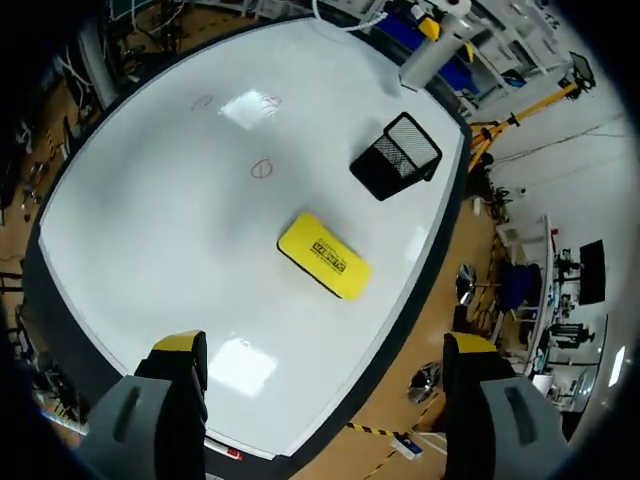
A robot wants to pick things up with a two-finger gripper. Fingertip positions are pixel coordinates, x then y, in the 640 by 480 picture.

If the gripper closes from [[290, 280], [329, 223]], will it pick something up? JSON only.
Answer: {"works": true}

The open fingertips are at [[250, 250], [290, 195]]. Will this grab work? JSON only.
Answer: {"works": false, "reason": "misses"}

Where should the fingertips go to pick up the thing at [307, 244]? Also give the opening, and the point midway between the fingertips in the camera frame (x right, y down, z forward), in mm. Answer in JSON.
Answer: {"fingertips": [[304, 284], [338, 237]], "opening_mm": 72, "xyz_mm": [-3, 19, 253]}

